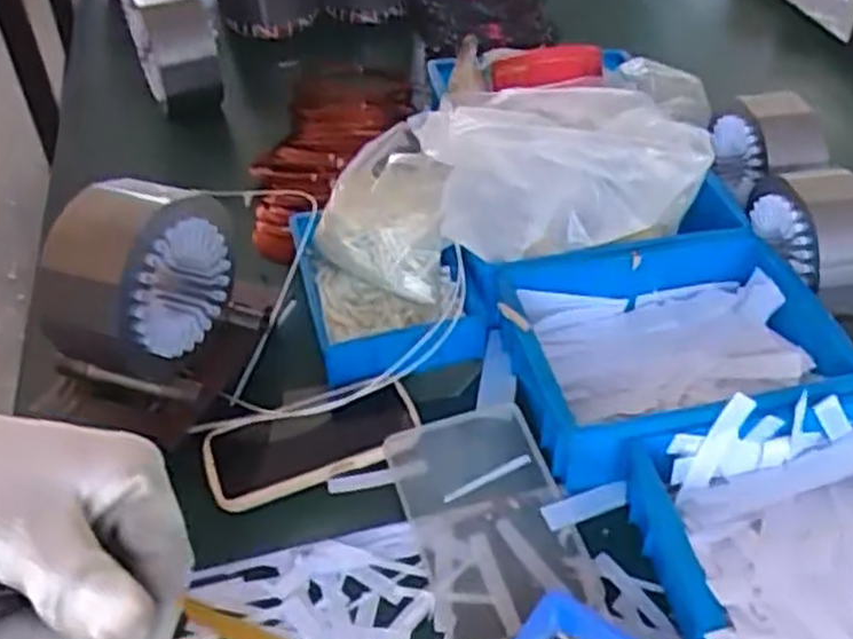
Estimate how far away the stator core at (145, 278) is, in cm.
71.0
